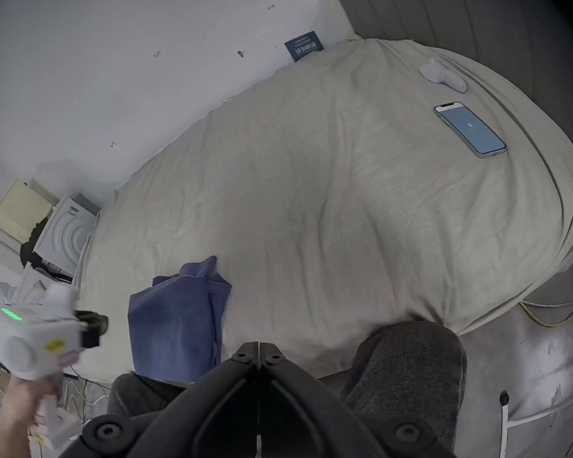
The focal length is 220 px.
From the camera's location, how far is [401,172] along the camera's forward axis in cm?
27.7

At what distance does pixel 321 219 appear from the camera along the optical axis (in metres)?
0.296

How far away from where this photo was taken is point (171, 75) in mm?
865

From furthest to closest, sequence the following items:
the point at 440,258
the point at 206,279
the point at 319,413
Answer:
the point at 206,279 > the point at 440,258 > the point at 319,413

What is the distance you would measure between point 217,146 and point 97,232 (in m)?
0.958

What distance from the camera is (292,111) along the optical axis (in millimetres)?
506

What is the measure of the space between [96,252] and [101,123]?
84.5 centimetres

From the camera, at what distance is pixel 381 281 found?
8.58 inches

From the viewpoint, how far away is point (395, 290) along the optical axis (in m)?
0.207

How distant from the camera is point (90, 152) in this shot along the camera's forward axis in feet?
3.354

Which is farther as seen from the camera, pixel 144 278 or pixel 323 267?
pixel 144 278

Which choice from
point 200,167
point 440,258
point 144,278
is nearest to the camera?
point 440,258

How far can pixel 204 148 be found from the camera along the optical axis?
0.650m

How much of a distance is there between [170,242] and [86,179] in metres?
1.507

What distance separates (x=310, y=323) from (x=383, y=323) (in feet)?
0.271

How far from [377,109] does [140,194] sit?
892 mm

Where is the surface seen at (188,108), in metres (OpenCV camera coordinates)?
(-0.527, -0.702, 1.030)

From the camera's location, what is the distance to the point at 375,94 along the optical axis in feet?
1.300

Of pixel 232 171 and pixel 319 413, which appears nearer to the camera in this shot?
pixel 319 413

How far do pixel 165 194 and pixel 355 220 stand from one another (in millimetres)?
580

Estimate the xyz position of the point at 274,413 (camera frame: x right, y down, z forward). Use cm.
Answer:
(-0.2, 7.5, 6.7)

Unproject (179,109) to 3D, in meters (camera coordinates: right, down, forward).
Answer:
(-0.576, -0.703, 1.019)
